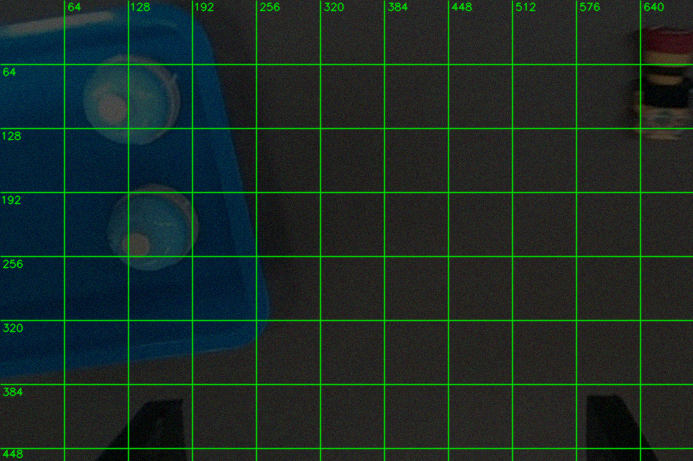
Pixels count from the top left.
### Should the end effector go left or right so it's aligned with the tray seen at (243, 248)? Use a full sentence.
Horizontally, the tray seen at (243, 248) is offset from the gripper to the left.

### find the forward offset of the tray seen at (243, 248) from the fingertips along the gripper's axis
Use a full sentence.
The axial distance from the jaws to the tray seen at (243, 248) is 13.3 in.

